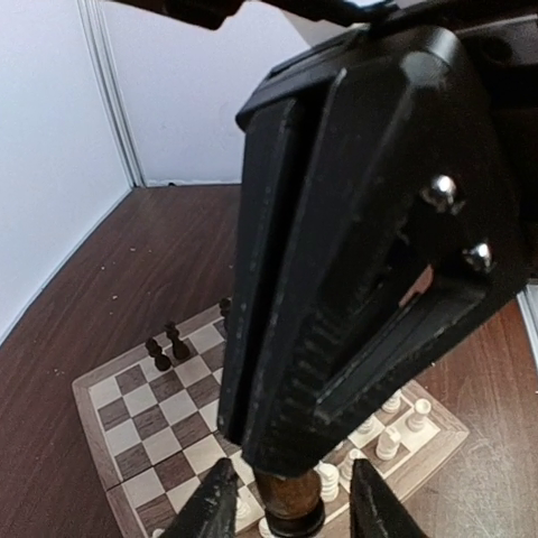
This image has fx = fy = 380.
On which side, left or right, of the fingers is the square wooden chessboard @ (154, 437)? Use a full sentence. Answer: To bring the tool in line with the square wooden chessboard @ (154, 437), nudge it left.
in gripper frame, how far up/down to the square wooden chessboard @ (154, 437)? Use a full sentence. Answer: For the arm to point straight at the square wooden chessboard @ (154, 437), its up/down shift in the tool frame is 6.7 inches down.
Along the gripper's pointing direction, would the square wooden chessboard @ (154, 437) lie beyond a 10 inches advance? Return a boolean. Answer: False
